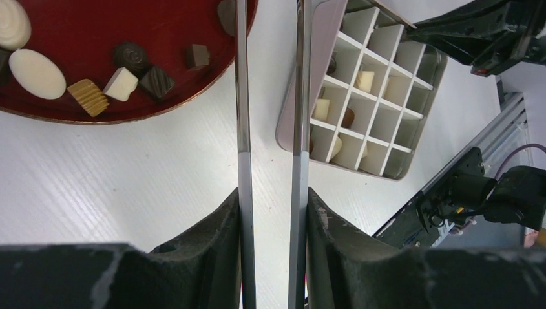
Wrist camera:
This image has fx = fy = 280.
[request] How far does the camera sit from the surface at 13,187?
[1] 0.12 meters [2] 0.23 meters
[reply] 2
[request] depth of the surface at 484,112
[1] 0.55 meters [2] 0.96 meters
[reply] 1
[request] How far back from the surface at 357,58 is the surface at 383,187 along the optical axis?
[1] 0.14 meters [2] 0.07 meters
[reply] 1
